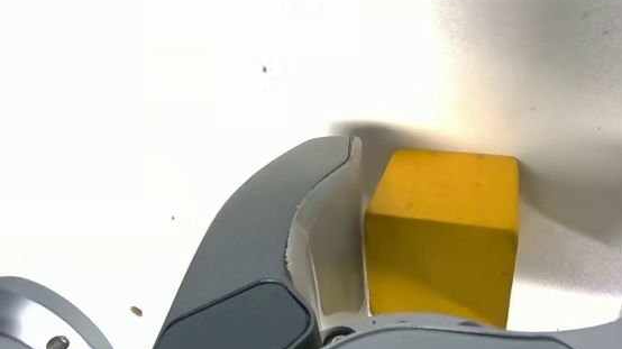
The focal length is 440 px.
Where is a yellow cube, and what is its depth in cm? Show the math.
Position in the image: (442, 212)
Opposite edges: (365, 231), (516, 242)
Size in the image = √((516 − 365)² + (242 − 231)²) = 151 px
Actual size ≈ 3.9 cm
Distance = focal length × actual size / size in the image = 440 × 3.9 / 151 = 11.4 cm
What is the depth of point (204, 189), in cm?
18.7
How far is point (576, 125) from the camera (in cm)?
12.7
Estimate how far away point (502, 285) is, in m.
0.114
